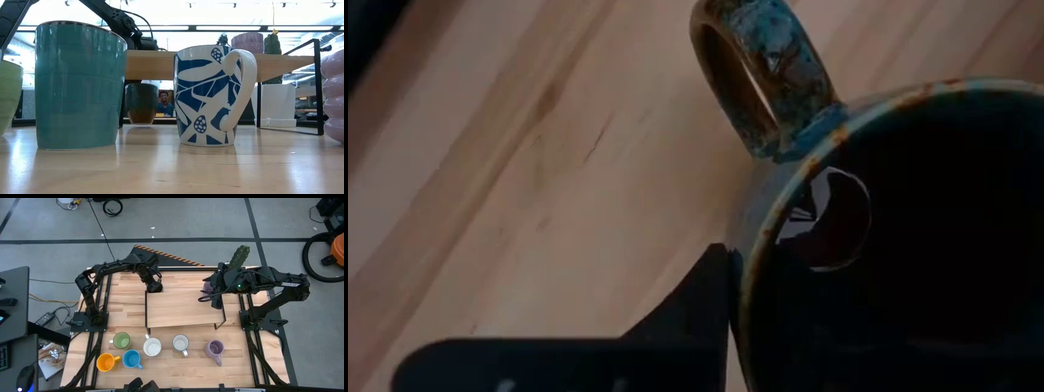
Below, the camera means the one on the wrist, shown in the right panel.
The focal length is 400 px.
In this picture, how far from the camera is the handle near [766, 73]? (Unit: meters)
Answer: About 0.085 meters
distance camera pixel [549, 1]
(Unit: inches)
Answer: About 6.7 inches
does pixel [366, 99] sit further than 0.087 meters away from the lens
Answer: Yes
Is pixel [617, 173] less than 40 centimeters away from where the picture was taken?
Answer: Yes
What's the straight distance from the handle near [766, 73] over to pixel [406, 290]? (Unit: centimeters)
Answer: About 19.0 centimeters
